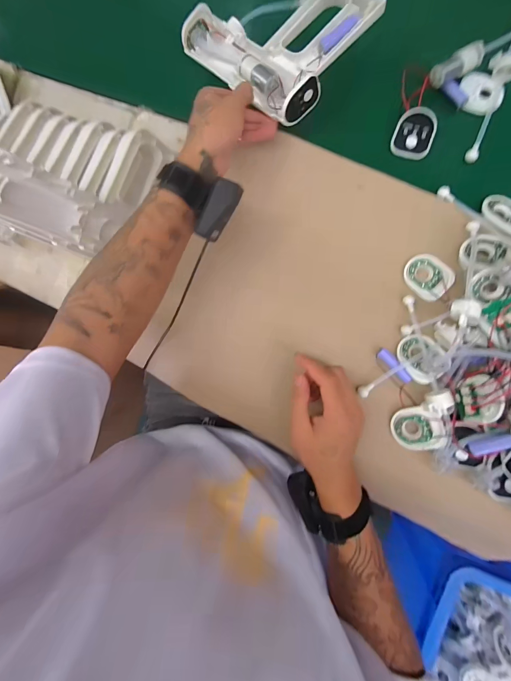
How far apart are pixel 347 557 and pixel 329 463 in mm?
111

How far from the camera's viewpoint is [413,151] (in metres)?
0.384

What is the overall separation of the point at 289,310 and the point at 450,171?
28.8cm

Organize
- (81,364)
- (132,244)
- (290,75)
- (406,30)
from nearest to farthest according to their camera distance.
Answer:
1. (81,364)
2. (132,244)
3. (290,75)
4. (406,30)

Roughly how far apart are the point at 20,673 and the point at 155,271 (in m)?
0.281

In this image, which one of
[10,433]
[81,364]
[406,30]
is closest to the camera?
[10,433]

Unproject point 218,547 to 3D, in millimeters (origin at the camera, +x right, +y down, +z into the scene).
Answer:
(-32, 169, 288)

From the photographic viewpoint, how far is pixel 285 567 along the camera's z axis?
0.307 metres

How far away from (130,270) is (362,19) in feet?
1.347

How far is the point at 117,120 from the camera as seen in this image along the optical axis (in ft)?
1.426

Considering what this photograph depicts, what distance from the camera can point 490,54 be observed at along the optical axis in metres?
0.353

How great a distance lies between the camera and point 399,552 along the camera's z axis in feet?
1.808

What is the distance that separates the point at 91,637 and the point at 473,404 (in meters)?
0.378

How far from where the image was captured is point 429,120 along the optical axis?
37.1cm

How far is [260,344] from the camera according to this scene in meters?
0.424

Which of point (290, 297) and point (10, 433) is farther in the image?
point (290, 297)

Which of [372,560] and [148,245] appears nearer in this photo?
[148,245]

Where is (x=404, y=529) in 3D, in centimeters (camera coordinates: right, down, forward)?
(24.3, 29.8, 56.0)

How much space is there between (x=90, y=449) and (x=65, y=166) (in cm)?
34.5

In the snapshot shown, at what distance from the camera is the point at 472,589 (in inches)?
22.60

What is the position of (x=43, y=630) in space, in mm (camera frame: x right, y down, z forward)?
(-111, 147, 182)

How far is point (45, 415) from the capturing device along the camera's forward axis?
0.242 m

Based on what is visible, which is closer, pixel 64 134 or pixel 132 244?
pixel 132 244
